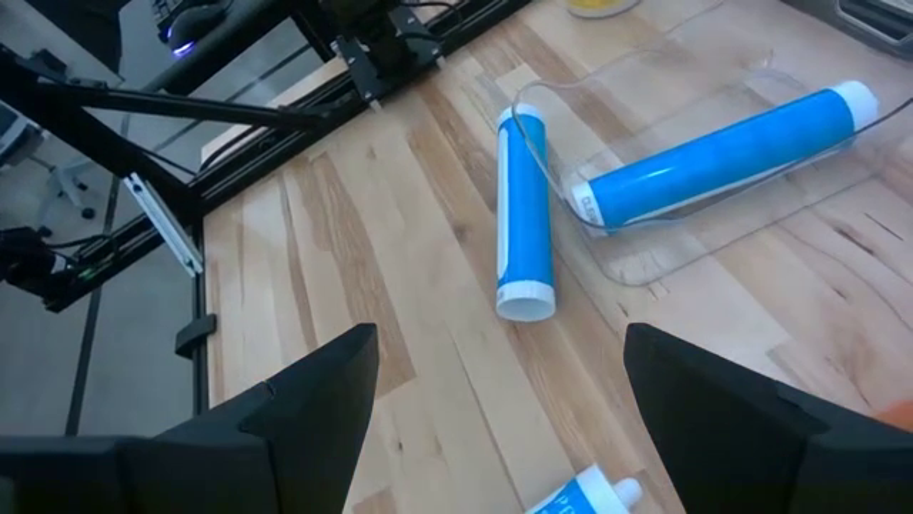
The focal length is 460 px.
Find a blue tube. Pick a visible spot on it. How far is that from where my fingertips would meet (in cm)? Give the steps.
Where the fingertips would meet: pixel (504, 338), depth: about 10.9 cm
Blue tube: pixel (721, 162), depth: about 35.4 cm
Forward = object depth - fingertip depth = 35.4 - 10.9 = 24.5 cm
Right of the fingertips: about 19.1 cm
Down from the fingertips: about -9.3 cm
Total distance = sqrt(forward^2 + right^2 + down^2) = sqrt(24.5^2 + 19.1^2 + (-9.3)^2) = 32.4 cm
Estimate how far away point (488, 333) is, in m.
0.408
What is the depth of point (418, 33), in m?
0.616
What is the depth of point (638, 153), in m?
0.440
